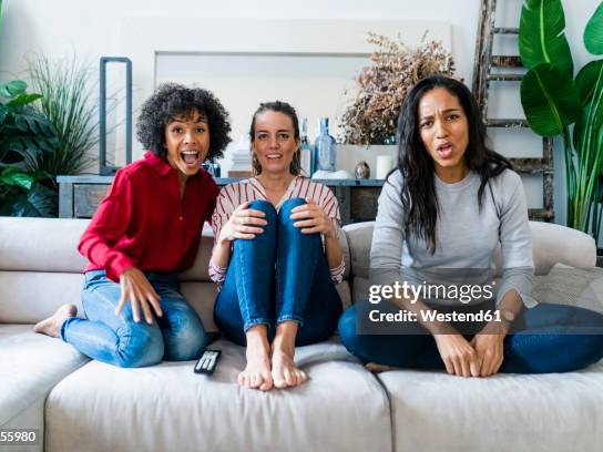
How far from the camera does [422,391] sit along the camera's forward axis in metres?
1.13

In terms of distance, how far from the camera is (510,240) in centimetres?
140

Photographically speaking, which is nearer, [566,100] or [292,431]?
[292,431]

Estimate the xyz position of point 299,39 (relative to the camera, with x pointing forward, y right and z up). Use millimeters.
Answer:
(2813, -9, 977)

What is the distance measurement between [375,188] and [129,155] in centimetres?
129

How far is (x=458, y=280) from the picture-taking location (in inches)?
56.0

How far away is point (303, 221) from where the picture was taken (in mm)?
1319

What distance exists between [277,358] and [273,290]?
21cm

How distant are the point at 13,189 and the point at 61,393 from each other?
6.23 ft

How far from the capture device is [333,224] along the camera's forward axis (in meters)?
1.50

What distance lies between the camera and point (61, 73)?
2824 mm

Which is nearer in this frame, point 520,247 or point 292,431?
point 292,431

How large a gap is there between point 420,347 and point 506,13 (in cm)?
231

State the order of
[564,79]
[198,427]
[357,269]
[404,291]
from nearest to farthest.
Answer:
[198,427] < [404,291] < [357,269] < [564,79]

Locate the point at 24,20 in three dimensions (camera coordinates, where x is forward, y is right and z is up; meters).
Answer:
(2.82, -1.46, 1.09)

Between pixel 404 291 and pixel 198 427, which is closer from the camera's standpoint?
pixel 198 427

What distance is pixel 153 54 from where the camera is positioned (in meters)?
2.80

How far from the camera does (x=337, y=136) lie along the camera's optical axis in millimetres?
2803

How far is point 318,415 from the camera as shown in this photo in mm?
1080

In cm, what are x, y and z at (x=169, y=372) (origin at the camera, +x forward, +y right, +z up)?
(119, -29, -33)

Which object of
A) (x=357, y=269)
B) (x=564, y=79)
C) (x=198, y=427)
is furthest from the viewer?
(x=564, y=79)

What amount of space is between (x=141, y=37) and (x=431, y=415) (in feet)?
8.02

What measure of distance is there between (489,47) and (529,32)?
0.64ft
